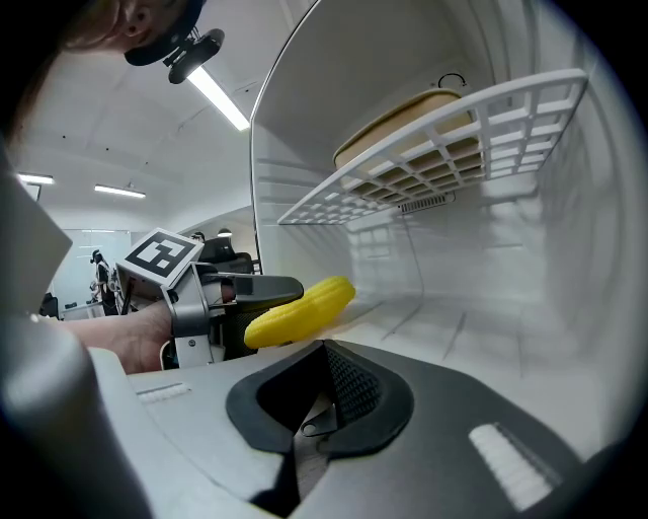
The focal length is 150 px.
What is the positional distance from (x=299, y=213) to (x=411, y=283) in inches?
8.97

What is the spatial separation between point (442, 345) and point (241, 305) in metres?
0.20

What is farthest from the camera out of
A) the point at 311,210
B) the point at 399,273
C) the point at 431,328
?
the point at 399,273

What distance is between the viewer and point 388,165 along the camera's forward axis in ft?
0.37

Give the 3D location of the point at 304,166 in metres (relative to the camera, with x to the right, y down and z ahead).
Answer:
(-0.044, -0.210, 0.300)

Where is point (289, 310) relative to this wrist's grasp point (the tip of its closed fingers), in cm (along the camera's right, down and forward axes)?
(-3.8, 0.7, 8.0)

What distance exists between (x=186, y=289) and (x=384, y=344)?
0.627 feet

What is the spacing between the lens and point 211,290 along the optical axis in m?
0.12

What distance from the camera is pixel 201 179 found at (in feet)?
8.78

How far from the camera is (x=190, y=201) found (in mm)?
2858

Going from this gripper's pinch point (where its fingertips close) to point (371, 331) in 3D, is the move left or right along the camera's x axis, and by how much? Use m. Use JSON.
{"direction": "right", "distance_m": 0.064}

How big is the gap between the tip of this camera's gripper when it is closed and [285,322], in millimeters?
90

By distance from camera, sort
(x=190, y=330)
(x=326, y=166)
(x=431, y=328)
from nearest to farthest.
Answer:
(x=190, y=330)
(x=431, y=328)
(x=326, y=166)

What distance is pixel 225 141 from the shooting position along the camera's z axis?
2342 millimetres

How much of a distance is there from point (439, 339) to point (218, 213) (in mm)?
4007

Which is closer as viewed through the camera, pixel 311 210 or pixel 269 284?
pixel 269 284

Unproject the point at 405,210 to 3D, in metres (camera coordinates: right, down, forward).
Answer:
(0.144, -0.094, 0.246)

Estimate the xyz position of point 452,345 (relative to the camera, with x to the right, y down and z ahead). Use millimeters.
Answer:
(121, 77, 110)

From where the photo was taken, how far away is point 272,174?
0.869ft

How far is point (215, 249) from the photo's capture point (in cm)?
95.2

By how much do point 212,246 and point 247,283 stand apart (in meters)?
1.10

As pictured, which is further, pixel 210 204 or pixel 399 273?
pixel 210 204

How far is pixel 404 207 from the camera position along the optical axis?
0.809 feet

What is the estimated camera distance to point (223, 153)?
2.48m

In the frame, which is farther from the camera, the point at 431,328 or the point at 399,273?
the point at 399,273

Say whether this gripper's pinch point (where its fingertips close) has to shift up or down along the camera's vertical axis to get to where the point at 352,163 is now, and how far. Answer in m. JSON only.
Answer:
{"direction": "up", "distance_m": 0.134}

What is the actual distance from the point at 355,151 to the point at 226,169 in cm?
378.8
